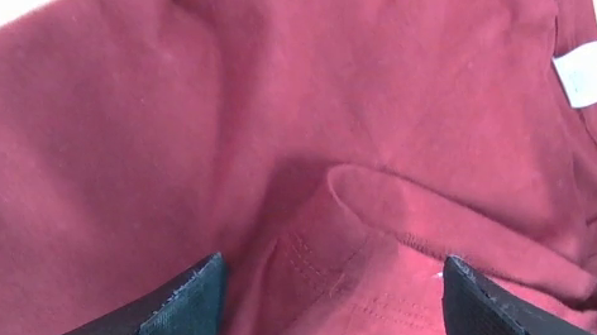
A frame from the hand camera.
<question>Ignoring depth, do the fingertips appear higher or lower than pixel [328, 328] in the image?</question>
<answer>higher</answer>
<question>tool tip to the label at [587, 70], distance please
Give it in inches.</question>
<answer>6</answer>
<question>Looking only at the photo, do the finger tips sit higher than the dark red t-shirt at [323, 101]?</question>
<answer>no</answer>
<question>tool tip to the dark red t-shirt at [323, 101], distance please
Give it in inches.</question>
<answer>2</answer>
